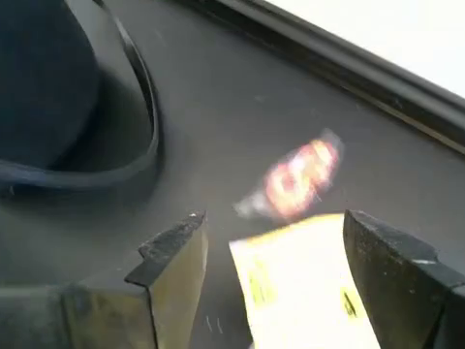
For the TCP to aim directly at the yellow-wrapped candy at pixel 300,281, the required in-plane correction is 1 inch to the right and 2 inches down.
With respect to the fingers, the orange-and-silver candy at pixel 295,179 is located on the right.
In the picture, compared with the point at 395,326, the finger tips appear higher.
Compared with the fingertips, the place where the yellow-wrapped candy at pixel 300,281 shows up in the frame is lower.
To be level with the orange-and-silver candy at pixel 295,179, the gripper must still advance 4 inches.
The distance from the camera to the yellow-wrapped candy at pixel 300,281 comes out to 7 inches.
